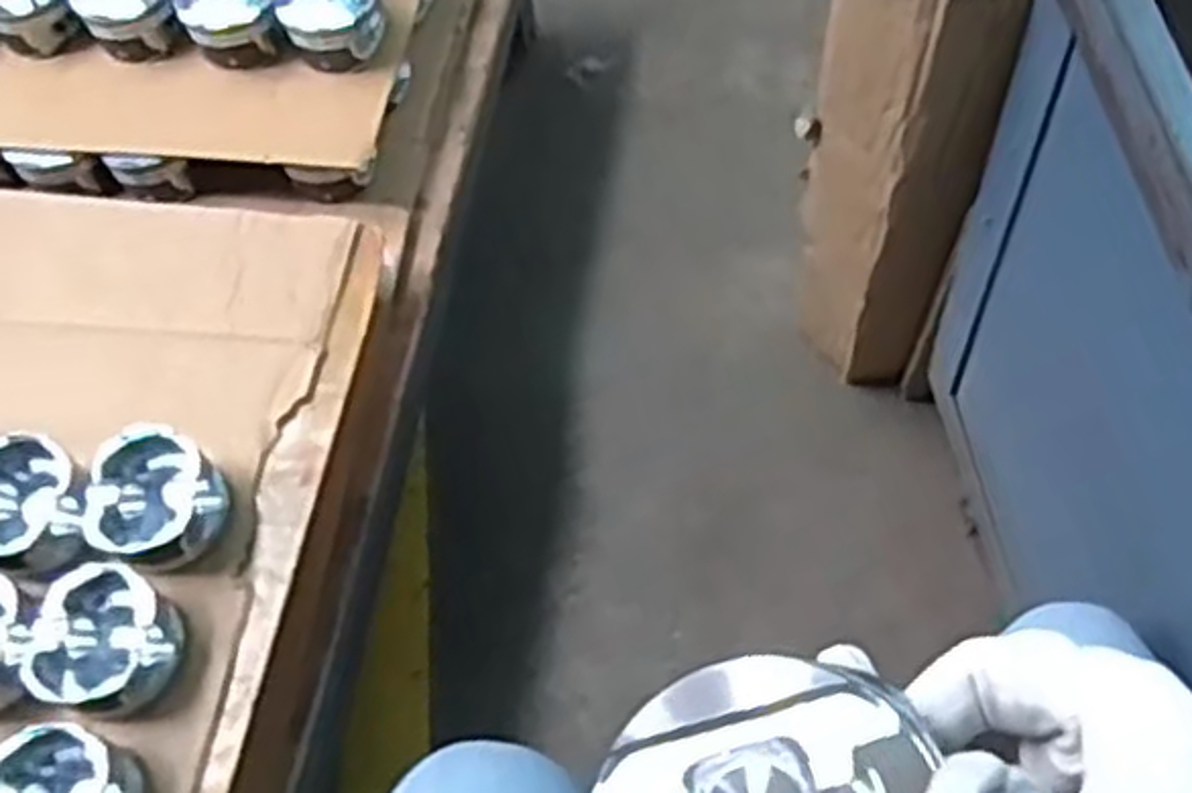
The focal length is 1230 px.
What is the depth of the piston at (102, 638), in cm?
79.7
